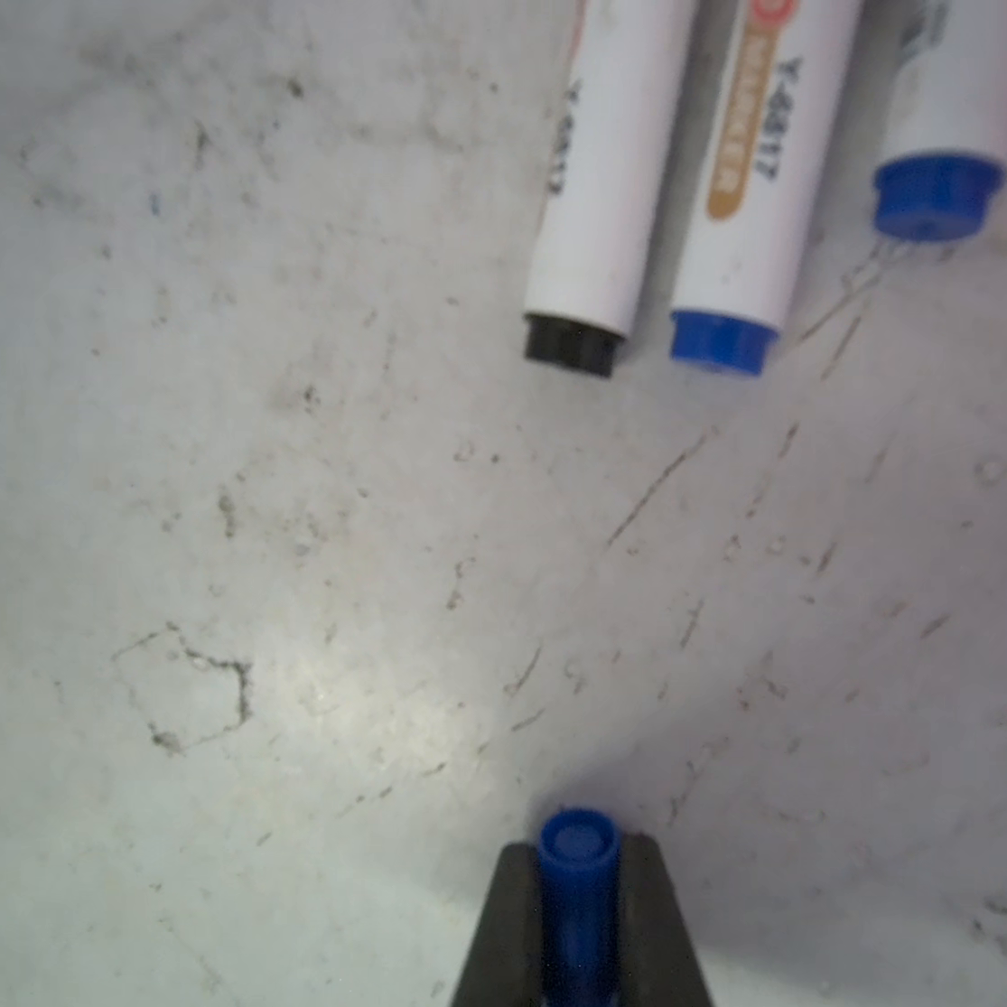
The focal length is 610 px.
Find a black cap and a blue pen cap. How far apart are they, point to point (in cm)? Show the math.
Black cap: at (569, 344), depth ≈ 7.5 cm
Blue pen cap: at (581, 837), depth ≈ 9.2 cm
Offset across the image ≈ 6.5 cm
Depth offset = 9.2 - 7.5 = 1.7 cm
Distance = sqrt(offset across the image^2 + depth offset^2) = sqrt(6.5^2 + 1.7^2) = 6.7 cm
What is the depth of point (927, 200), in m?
0.068
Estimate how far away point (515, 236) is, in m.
0.084
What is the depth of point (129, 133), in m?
0.089
